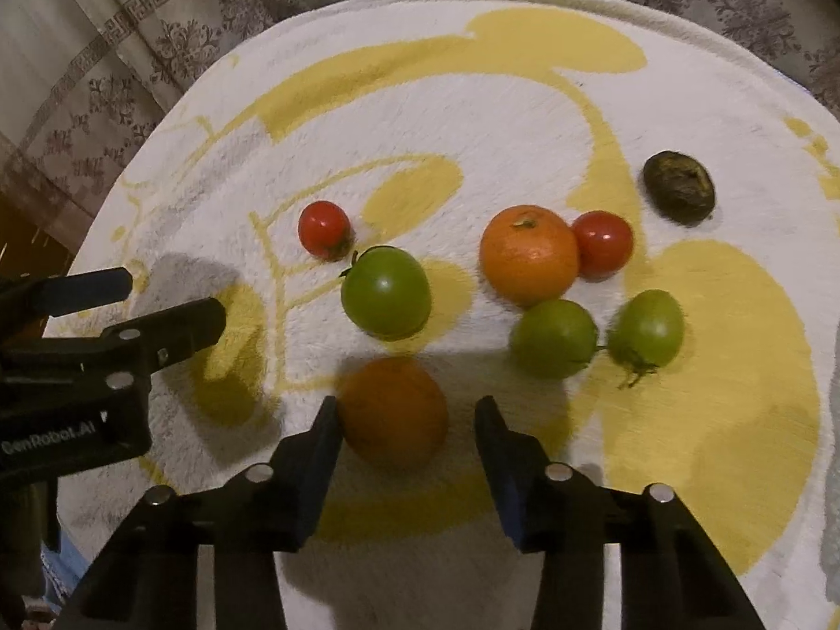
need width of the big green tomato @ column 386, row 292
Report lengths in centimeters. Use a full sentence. Measured across, the big green tomato @ column 386, row 292 comes to 3.4 cm.
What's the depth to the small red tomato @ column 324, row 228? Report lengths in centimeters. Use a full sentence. The small red tomato @ column 324, row 228 has a depth from the camera of 15.3 cm.
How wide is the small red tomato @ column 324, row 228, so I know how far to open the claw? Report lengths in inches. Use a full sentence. A grasp on the small red tomato @ column 324, row 228 requires a jaw opening of about 1.0 in.
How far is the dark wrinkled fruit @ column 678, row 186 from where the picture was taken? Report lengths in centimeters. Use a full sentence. The dark wrinkled fruit @ column 678, row 186 sits 11.9 cm from the camera.
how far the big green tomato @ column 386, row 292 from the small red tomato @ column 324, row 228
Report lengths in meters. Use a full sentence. The real-world distance between the big green tomato @ column 386, row 292 and the small red tomato @ column 324, row 228 is approximately 0.050 m.
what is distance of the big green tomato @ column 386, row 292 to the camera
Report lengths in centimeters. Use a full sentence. The big green tomato @ column 386, row 292 appears at a camera distance of 12.7 cm.
